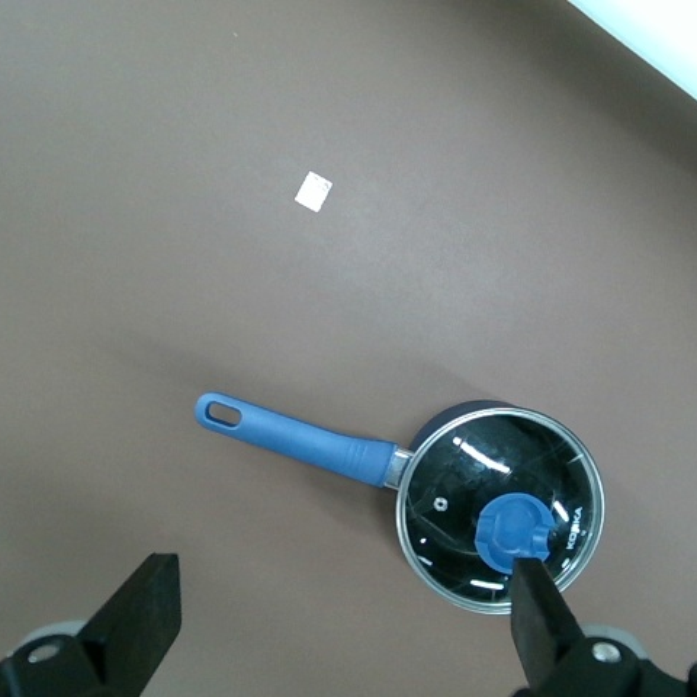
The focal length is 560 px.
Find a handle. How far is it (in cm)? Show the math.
Position in the image: (357, 458)
Edge pixels: (195, 410), (389, 466)
Size in the image = sqrt((389 - 195)^2 + (466 - 410)^2) = 202 px
True size: about 15.9 cm
Distance = focal length * true size / size in the image = 560 * 15.9 / 202 = 44.1 cm
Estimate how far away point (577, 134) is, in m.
0.526
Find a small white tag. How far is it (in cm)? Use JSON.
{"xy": [315, 188], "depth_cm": 52.1}
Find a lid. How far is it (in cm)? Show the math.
Position in the image: (513, 471)
Edge pixels: (402, 548), (594, 467)
Size in the image = sqrt((594 - 402)^2 + (548 - 467)^2) = 208 px
True size: about 17.0 cm
Distance = focal length * true size / size in the image = 560 * 17.0 / 208 = 45.8 cm
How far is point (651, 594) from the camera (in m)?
0.553
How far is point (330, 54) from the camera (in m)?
0.514
